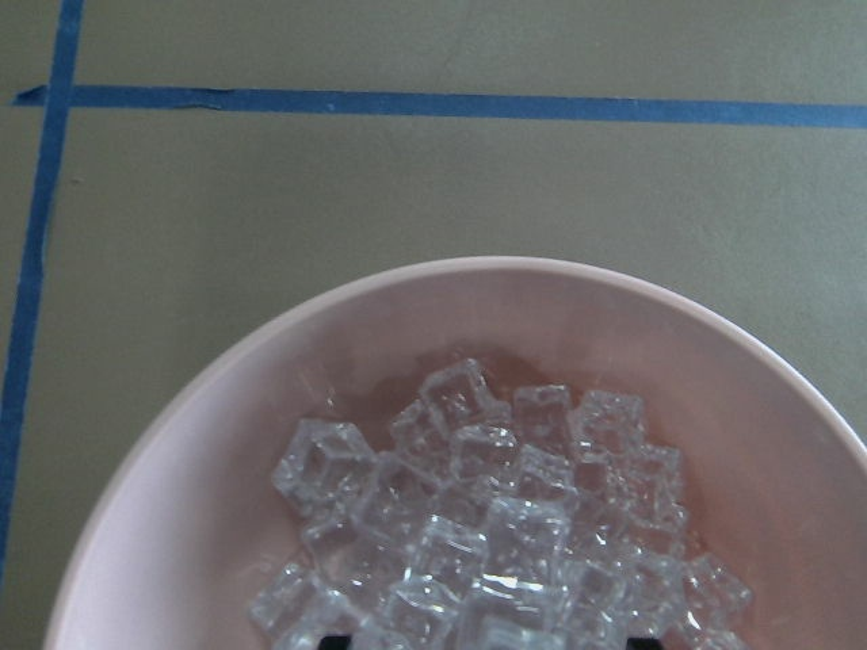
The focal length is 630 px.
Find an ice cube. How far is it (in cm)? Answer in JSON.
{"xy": [323, 467], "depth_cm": 20.0}
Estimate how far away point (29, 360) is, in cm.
24.5
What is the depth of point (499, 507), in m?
0.190
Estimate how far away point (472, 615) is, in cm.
17.7
